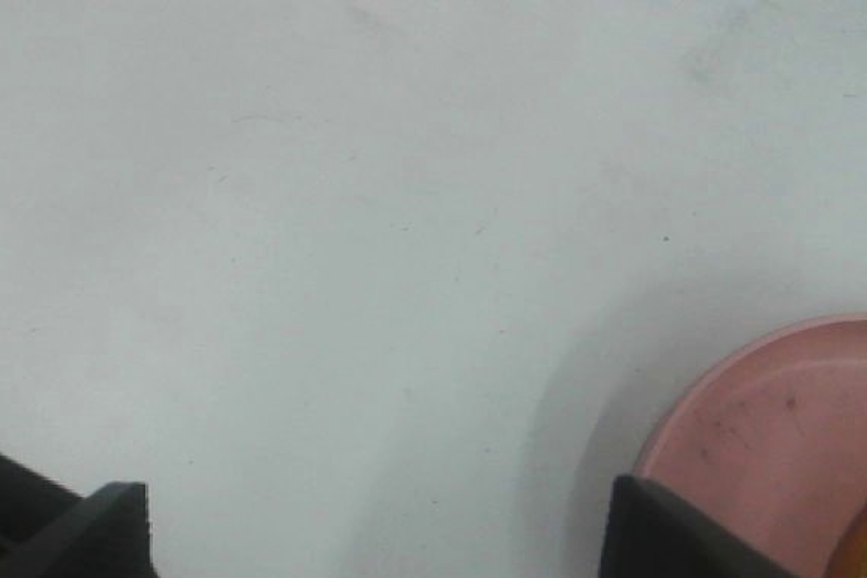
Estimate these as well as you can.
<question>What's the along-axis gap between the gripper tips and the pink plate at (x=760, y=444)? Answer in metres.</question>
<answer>0.158 metres</answer>
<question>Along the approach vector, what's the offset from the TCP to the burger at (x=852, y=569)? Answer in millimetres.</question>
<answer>122 millimetres</answer>
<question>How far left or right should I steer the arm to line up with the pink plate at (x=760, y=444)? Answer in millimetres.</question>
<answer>right: 151 millimetres</answer>
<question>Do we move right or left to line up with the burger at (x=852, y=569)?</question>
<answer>right</answer>
